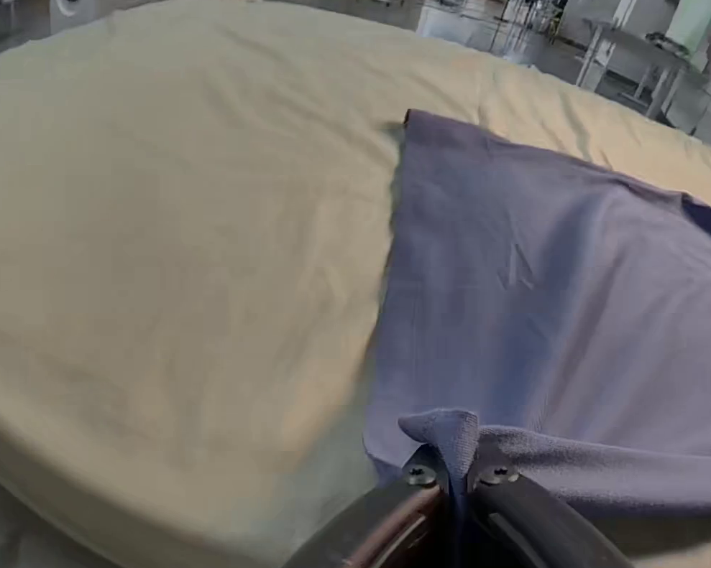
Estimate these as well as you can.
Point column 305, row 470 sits 16.6 cm from the camera.
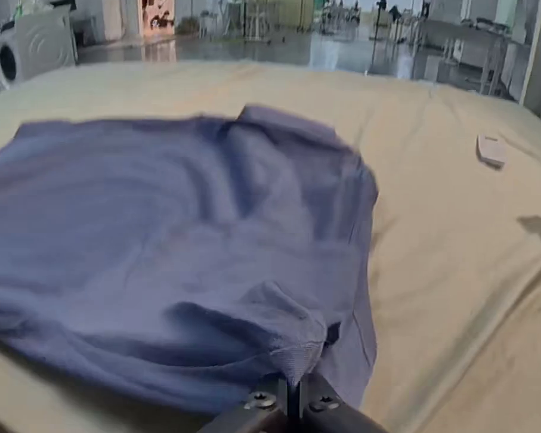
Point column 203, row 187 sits 36.3 cm from the camera.
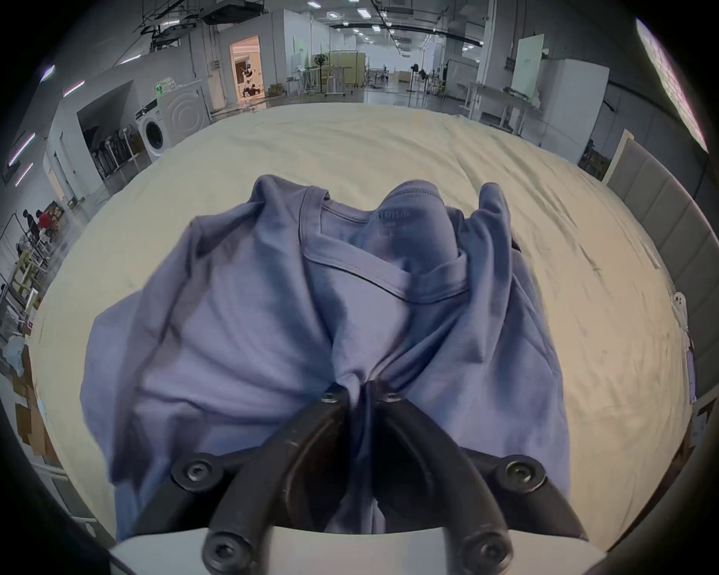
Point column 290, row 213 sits 15.3 cm from the camera.
